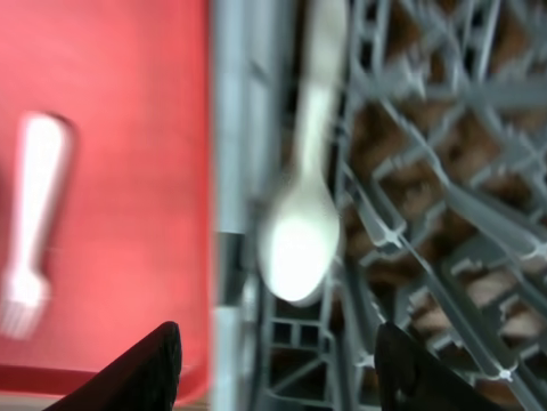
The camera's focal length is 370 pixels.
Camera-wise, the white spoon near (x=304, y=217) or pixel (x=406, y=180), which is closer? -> the white spoon near (x=304, y=217)
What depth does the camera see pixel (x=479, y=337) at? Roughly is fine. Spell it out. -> sixteen centimetres
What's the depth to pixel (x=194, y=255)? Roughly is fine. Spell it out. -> twenty-four centimetres
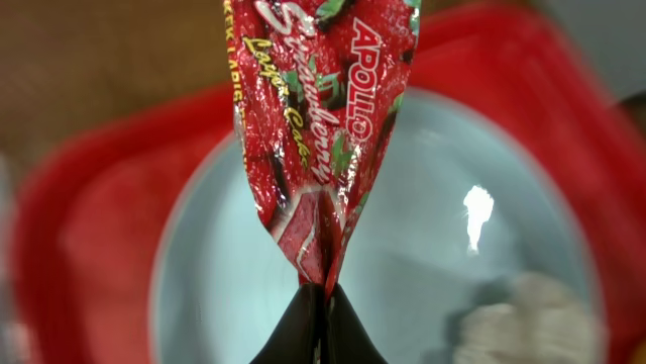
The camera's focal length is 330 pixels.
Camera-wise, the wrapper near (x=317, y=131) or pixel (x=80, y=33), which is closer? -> the wrapper near (x=317, y=131)
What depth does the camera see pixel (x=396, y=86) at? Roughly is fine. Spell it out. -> eight centimetres
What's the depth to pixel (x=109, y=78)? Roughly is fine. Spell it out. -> seventeen centimetres
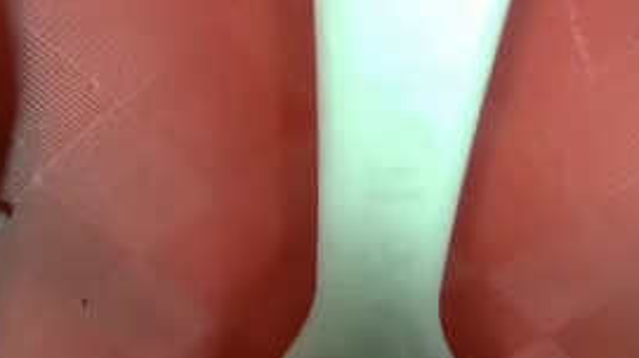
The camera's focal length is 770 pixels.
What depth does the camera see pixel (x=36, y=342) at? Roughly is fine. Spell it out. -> nine centimetres
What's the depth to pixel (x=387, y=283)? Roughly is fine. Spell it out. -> eight centimetres
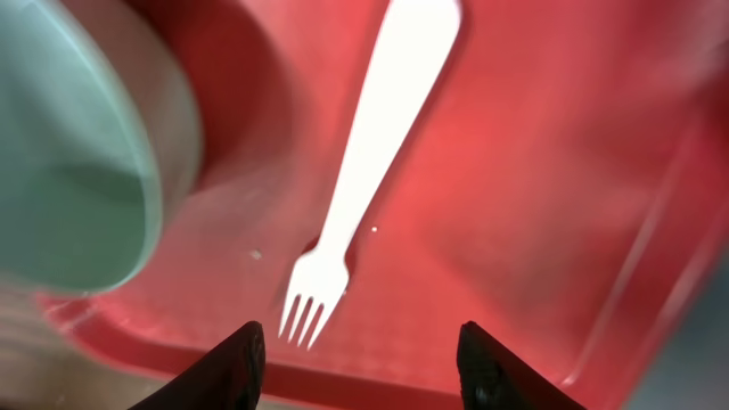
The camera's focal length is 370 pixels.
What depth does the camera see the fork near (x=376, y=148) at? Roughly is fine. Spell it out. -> thirteen centimetres
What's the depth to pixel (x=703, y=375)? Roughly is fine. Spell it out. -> fifteen centimetres
